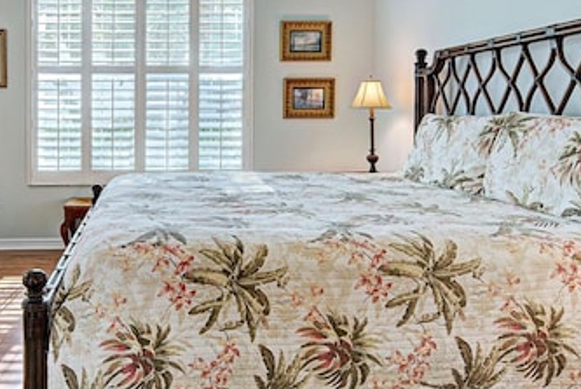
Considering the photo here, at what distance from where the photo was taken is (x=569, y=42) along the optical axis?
10.4 ft

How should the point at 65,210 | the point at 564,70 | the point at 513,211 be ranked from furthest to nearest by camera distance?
the point at 65,210
the point at 564,70
the point at 513,211

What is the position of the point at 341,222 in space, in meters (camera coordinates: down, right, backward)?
(0.09, 0.15, -2.26)

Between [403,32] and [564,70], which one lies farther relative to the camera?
[403,32]

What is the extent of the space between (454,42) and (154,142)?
2.50m

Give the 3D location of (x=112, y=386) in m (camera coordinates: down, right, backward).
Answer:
(0.50, -0.47, -1.90)

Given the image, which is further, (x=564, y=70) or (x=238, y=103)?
(x=238, y=103)

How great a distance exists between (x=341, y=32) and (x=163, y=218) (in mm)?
3883

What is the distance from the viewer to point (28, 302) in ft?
6.22

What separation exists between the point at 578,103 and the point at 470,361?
1533 millimetres

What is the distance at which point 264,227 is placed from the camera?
214 centimetres

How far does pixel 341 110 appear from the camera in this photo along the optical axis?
5.88 m

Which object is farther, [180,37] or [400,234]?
[180,37]

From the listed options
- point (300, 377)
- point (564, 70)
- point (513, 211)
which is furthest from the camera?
point (564, 70)

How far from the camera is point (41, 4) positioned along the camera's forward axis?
5.51 metres

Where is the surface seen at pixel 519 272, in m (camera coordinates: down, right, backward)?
(0.21, 0.63, -2.04)

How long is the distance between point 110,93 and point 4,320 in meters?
2.38

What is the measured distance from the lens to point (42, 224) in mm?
5683

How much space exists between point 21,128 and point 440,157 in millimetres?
3490

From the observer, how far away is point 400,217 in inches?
94.7

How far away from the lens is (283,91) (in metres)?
5.80

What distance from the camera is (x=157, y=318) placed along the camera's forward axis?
191 cm

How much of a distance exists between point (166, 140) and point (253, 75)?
0.86m
